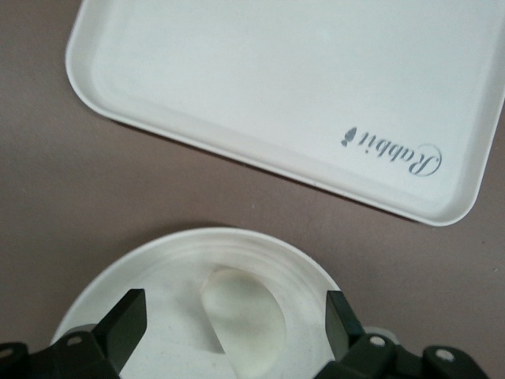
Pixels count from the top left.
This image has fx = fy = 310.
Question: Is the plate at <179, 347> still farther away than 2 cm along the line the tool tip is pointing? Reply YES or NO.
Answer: YES.

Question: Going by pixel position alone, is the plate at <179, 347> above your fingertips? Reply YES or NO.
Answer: NO.

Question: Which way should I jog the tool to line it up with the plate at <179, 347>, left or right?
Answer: Confirmed: left.

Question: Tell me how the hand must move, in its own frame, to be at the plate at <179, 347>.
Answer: Move the gripper 4.0 cm to the left, 4.3 cm down and 3.3 cm forward.

